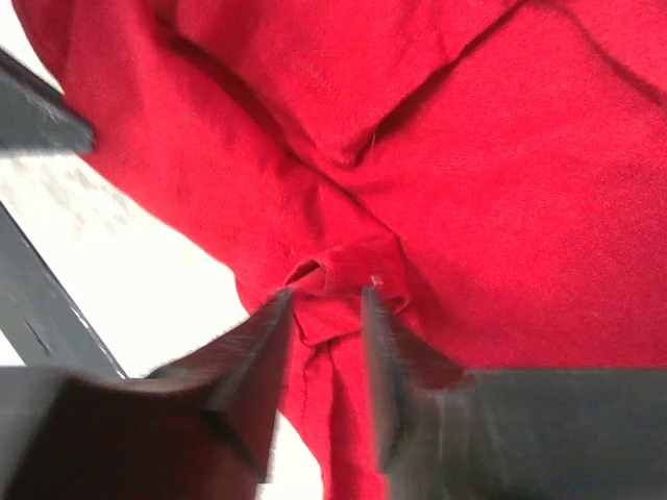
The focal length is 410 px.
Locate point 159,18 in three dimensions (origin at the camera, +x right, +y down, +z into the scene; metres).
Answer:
(-0.074, -0.094, 0.166)

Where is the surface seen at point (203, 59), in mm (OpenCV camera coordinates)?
(-60, -82, 177)

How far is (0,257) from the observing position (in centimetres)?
35.7

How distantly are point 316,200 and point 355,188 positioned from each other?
0.060ft

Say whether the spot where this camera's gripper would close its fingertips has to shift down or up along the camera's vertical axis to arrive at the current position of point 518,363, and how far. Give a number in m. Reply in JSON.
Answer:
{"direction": "down", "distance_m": 0.029}

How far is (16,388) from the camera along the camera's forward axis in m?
0.03

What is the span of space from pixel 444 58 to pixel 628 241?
0.09 meters

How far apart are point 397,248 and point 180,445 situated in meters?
0.13

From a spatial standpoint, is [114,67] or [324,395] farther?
[324,395]

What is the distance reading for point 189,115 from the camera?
0.16 metres

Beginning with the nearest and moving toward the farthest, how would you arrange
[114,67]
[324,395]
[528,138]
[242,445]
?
[242,445] → [528,138] → [114,67] → [324,395]

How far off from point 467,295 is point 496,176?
0.164 ft

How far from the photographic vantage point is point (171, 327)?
10.77 inches

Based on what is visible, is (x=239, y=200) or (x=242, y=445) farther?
(x=239, y=200)

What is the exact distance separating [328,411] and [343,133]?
0.447 ft

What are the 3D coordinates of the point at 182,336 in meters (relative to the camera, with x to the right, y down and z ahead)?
(-0.105, 0.059, 0.271)

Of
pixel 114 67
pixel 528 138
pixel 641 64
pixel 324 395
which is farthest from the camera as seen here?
pixel 324 395

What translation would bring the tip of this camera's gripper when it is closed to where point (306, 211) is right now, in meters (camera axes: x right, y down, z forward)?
(-0.010, -0.034, 0.029)

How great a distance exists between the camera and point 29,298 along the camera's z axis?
0.35m

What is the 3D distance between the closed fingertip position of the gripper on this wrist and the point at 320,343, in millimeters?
60

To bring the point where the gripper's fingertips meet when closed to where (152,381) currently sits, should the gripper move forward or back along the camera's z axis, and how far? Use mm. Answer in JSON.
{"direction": "back", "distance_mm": 84}

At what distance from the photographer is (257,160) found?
0.553 feet

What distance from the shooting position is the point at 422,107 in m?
0.16

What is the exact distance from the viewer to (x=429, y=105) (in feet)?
0.51

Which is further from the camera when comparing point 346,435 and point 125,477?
point 346,435

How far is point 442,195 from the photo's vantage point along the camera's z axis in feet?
0.54

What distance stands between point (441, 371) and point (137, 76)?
16.1cm
